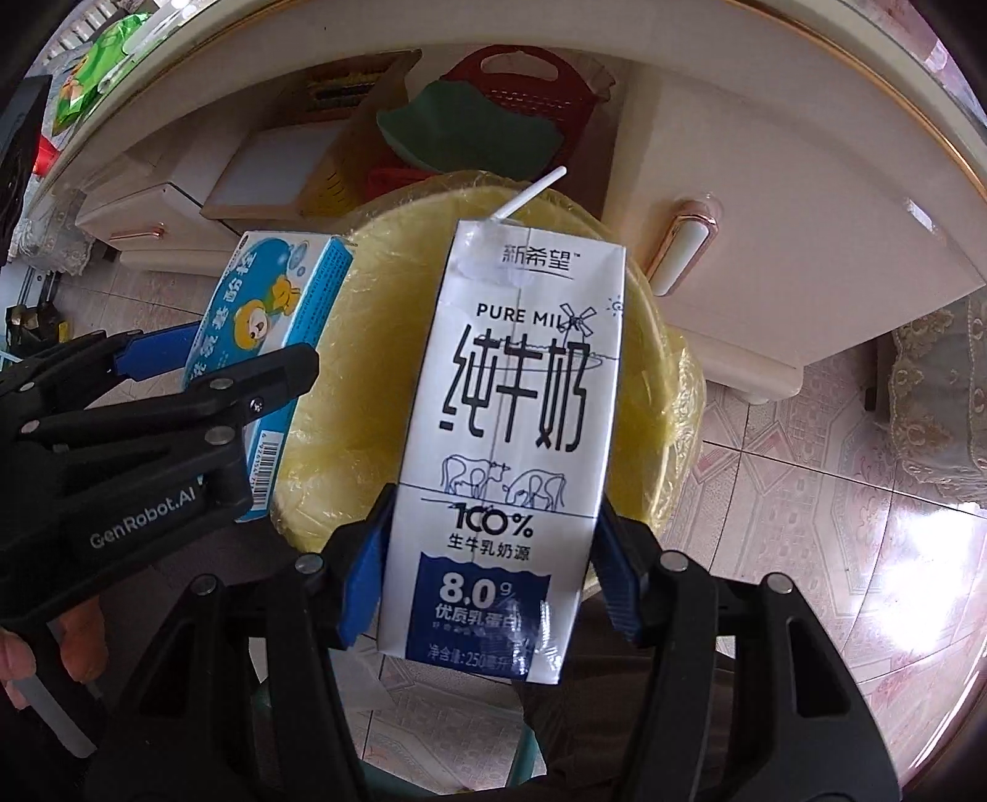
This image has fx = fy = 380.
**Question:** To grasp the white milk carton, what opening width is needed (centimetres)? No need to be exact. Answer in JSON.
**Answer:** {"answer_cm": 5}

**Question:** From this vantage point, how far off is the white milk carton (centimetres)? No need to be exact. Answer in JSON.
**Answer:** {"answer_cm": 9}

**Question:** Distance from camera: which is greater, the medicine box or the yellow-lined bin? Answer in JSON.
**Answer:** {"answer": "yellow-lined bin"}

